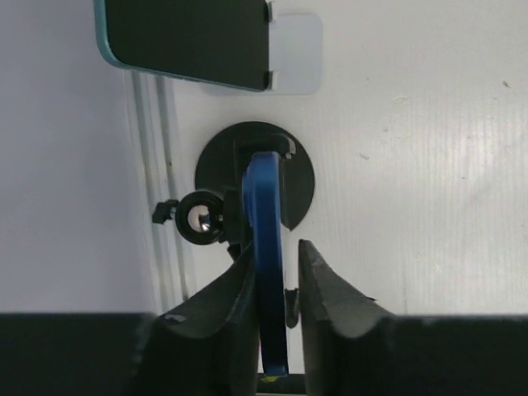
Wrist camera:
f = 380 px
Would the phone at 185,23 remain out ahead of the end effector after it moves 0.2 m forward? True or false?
False.
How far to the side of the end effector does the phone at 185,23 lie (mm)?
55 mm to the left.
